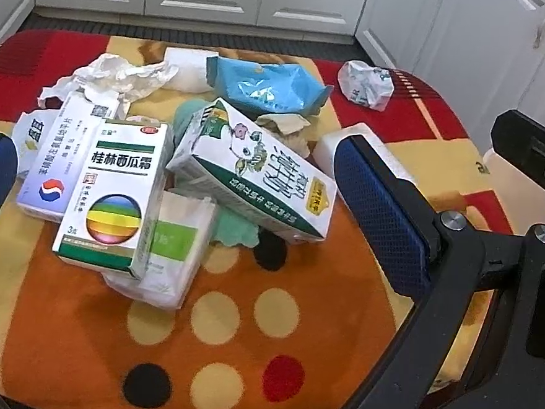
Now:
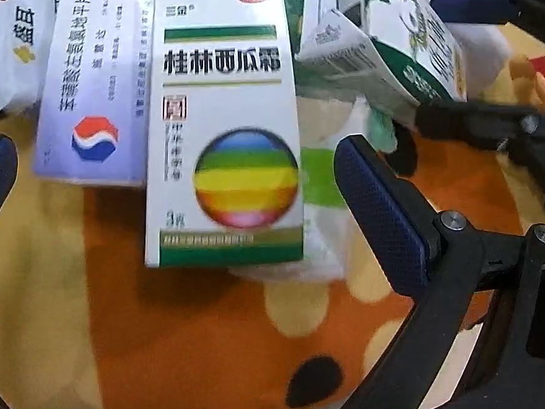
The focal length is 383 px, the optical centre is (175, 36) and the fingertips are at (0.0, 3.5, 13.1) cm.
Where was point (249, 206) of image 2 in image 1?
[110, 232]
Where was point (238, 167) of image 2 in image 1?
[111, 212]
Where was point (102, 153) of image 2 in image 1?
[52, 197]
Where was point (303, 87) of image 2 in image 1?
[178, 188]
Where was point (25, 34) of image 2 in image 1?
[34, 135]
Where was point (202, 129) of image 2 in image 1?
[100, 191]
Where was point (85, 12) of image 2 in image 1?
[66, 127]
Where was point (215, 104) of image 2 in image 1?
[110, 180]
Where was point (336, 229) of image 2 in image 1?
[177, 276]
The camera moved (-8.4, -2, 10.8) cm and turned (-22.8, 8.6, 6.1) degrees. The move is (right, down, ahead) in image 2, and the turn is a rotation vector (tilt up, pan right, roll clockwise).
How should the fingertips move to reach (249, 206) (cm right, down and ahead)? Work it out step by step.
Same point in image 1: (110, 232)
Lens distortion: noticeable, but triangulation still works here
With the camera's turn undone = (110, 232) rotated by (22.8, -8.6, -6.1) degrees = (71, 76)
Parallax in x = 71 - 249 = -178 px
Pixels from centre = 71 - 175 = -104 px
Depth = (focal length * move right - pixels from centre * move ahead) / parallax = (383 * (-8.4) - (-104) * 10.8) / (-178) = (-3217.2 - (-1123.2)) / (-178) = -2094 / (-178) = 11.8 cm
Right of the camera ≈ 2.5 cm
Down from the camera ≈ 5.7 cm
Offset = (right, down, depth) - fingertips = (2.5, 5.7, 11.8) - (0.0, 3.5, 13.1) = (2.5, 2.2, -1.3) cm
Between the fingers? no
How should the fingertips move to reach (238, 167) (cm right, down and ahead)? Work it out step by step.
Same point in image 1: (111, 212)
Lens distortion: noticeable, but triangulation still works here
With the camera's turn undone = (111, 212) rotated by (22.8, -8.6, -6.1) degrees = (69, 60)
Parallax in x = 69 - 238 = -169 px
Pixels from centre = 69 - 175 = -106 px
Depth = (focal length * move right - pixels from centre * move ahead) / parallax = (383 * (-8.4) - (-106) * 10.8) / (-169) = (-3217.2 - (-1144.8)) / (-169) = -2072.4 / (-169) = 12.3 cm
Right of the camera ≈ 2.1 cm
Down from the camera ≈ 4.5 cm
Offset = (right, down, depth) - fingertips = (2.1, 4.5, 12.3) - (0.0, 3.5, 13.1) = (2.1, 1.0, -0.8) cm
Between the fingers? maybe
